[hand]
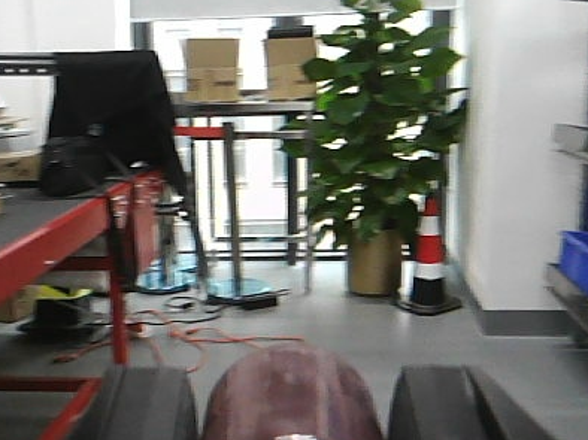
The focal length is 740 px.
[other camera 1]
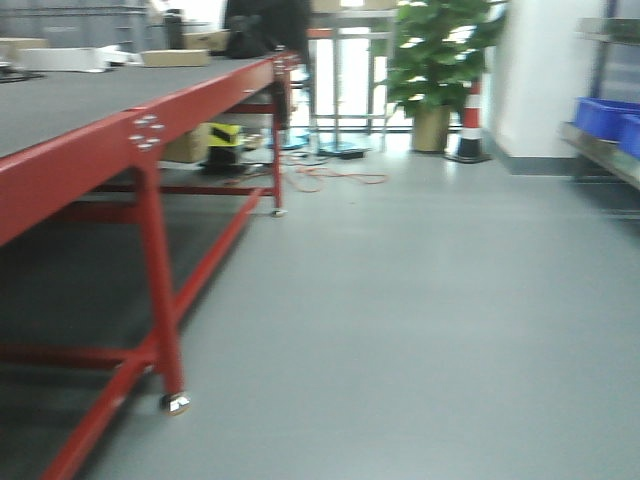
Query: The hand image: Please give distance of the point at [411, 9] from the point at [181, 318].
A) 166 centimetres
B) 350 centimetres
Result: A
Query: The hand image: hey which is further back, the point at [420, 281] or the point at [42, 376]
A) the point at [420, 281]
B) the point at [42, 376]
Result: A
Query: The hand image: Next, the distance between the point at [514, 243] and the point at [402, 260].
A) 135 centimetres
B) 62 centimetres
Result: B
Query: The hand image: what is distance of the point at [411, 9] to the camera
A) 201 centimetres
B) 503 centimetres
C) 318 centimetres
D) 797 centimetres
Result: C
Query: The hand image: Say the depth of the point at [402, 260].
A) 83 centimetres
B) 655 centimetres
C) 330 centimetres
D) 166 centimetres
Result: C
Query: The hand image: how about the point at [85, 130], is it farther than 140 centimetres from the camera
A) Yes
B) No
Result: A
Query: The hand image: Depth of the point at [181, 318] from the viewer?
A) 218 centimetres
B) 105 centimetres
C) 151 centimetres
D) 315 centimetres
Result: D
